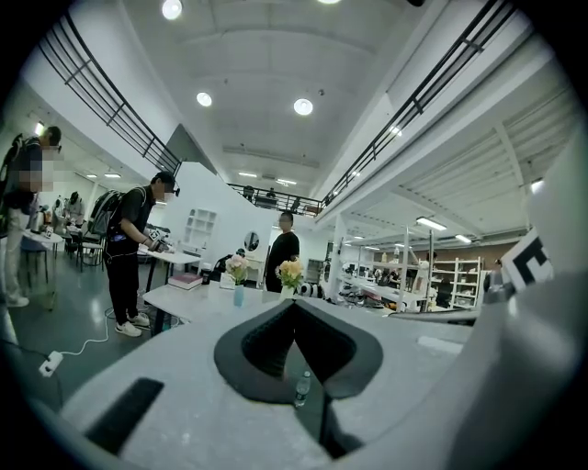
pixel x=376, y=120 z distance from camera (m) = 3.07
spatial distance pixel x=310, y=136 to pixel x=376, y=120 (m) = 2.74
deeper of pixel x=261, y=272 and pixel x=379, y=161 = pixel x=261, y=272
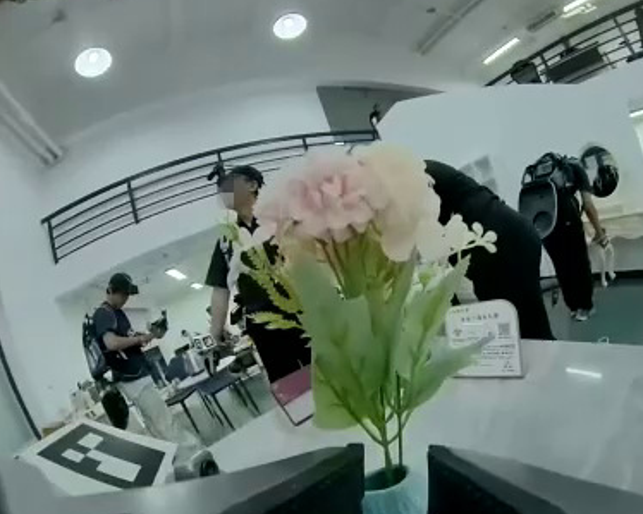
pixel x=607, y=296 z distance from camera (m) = 1.50
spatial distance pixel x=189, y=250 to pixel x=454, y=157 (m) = 4.48
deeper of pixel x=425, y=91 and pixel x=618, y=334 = pixel x=425, y=91
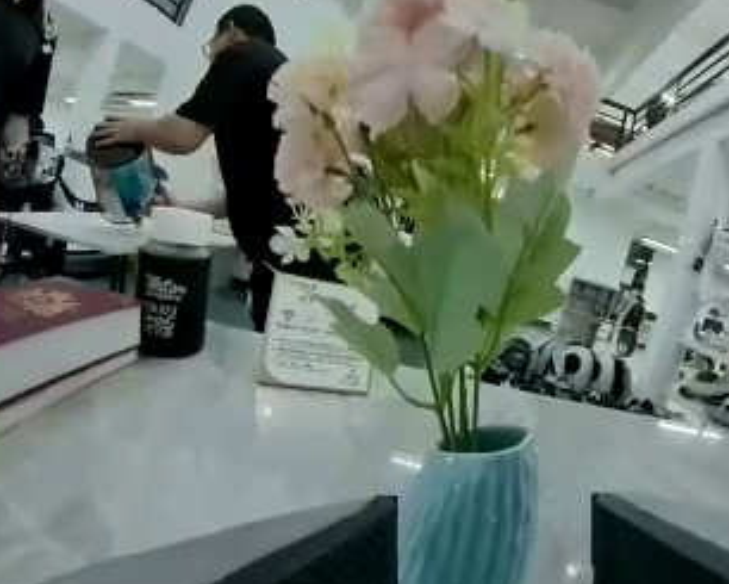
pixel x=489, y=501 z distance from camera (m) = 0.10
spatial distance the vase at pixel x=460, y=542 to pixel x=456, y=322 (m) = 0.07
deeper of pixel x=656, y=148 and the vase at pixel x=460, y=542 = pixel x=656, y=148
